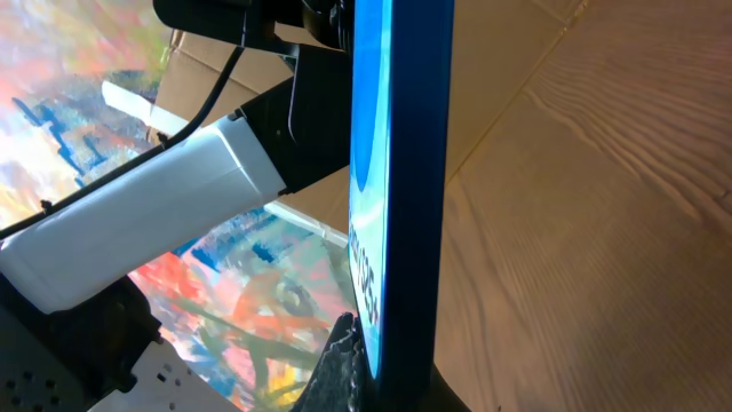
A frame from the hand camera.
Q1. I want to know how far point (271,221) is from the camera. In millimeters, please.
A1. The depth is 892 millimeters.

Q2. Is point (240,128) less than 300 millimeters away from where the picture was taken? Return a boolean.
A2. true

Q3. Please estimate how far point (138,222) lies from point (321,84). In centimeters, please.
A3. About 13.4 centimeters.

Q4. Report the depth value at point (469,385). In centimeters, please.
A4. That's 43.9 centimeters.

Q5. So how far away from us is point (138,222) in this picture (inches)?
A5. The depth is 8.5 inches.

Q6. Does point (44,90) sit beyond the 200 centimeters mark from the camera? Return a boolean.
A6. false

